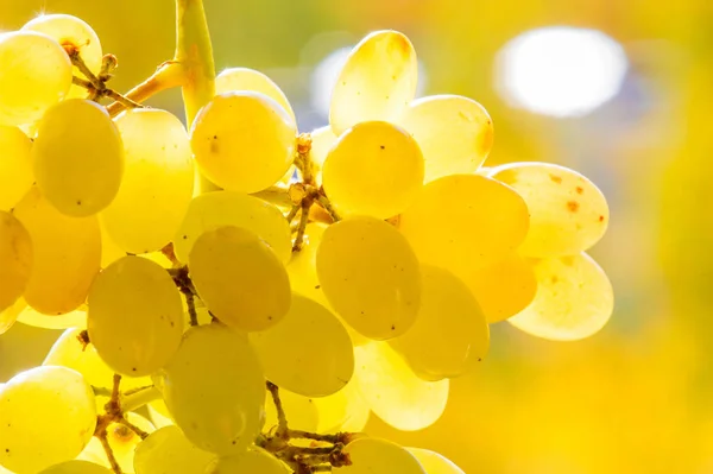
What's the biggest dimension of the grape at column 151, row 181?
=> 2.3 centimetres
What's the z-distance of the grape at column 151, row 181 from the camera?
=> 18.9 centimetres
